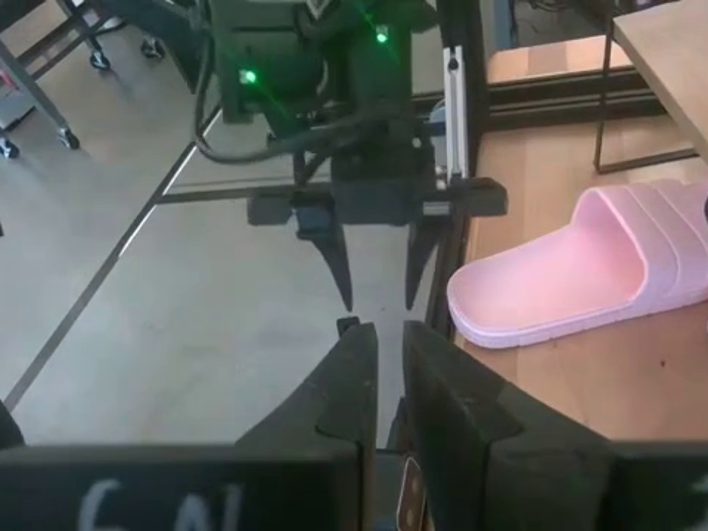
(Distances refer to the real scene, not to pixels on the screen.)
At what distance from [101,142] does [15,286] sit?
50.81 inches

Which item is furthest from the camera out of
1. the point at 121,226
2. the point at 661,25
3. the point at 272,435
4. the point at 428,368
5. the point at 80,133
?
the point at 80,133

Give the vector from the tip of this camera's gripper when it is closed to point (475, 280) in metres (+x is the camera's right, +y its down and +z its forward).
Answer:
(0.099, -0.004, 0.318)

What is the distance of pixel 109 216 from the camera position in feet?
8.200

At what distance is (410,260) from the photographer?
1.172 feet

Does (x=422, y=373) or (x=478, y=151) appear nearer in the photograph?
(x=422, y=373)

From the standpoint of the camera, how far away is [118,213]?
2485 millimetres

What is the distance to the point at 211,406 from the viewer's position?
151.4 centimetres

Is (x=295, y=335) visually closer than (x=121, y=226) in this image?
Yes

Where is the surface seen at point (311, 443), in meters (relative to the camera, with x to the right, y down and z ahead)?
(-0.005, 0.021, 0.056)

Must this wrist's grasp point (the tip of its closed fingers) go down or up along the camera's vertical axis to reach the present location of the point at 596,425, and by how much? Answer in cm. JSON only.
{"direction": "down", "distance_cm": 9.0}

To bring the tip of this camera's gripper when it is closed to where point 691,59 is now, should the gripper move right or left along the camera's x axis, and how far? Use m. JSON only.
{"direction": "right", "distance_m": 0.198}

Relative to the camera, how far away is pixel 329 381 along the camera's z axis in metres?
0.074

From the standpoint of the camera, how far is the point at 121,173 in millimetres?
2791

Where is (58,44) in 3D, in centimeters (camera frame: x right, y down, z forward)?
(-234.2, -174.6, 370.7)

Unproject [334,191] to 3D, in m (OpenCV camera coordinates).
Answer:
(-0.013, -0.049, 0.316)

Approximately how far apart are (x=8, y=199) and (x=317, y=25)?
3497 millimetres

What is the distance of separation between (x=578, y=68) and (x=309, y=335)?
1.205 metres

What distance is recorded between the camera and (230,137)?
95.82 inches

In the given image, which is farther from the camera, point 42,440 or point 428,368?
point 42,440

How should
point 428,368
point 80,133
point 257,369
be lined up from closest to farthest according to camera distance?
point 428,368 < point 257,369 < point 80,133

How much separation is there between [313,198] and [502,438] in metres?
0.292

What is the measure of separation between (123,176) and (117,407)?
1612 millimetres

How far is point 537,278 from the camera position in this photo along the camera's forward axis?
1.351 ft

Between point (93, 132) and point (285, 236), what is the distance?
2.254 metres

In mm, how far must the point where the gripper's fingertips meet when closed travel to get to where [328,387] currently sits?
40

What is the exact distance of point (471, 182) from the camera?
337 mm
